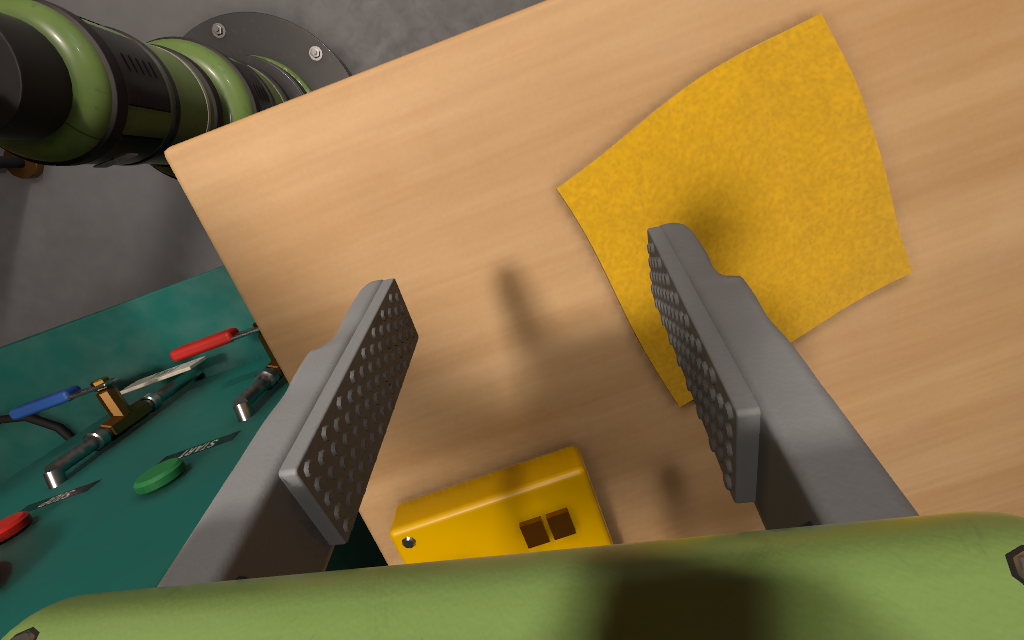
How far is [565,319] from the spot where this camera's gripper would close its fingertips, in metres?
0.13

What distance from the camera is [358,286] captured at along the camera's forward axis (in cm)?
26.2

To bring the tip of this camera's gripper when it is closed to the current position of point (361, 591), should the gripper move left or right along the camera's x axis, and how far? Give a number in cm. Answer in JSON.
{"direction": "left", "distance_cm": 1.8}

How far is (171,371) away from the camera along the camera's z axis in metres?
0.50

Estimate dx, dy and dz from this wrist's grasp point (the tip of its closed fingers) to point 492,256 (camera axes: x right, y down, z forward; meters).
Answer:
(-0.014, -0.021, 0.116)

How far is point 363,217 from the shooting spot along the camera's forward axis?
0.25 meters

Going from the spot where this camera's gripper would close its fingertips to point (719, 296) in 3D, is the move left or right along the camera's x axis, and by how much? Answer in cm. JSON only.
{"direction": "right", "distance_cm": 3.7}

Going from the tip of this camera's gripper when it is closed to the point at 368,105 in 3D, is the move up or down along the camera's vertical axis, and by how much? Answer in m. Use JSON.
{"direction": "up", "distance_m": 0.092}

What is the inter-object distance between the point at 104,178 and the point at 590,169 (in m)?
1.25

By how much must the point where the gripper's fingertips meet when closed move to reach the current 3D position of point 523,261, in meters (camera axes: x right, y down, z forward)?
(0.003, -0.019, 0.117)

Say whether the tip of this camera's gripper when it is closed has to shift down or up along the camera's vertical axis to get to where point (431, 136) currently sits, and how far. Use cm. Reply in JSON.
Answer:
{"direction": "up", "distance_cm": 7.9}

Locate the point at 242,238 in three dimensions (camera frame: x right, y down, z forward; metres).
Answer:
(-0.140, -0.042, 0.252)

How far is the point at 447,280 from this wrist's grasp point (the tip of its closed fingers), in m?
0.12

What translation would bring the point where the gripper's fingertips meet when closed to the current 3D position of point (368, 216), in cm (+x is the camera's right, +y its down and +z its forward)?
(-7.8, -4.1, 10.6)

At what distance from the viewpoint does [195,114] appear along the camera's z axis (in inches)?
25.28

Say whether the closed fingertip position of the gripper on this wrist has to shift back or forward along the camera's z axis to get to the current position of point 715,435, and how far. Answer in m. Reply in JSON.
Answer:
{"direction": "back", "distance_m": 0.061}

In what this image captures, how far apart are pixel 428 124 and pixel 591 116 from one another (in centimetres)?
8.1

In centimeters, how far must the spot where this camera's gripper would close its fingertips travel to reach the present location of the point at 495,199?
11.9

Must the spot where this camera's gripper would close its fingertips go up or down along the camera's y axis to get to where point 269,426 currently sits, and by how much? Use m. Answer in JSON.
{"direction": "down", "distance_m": 0.033}

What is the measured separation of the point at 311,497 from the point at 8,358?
2.328 ft
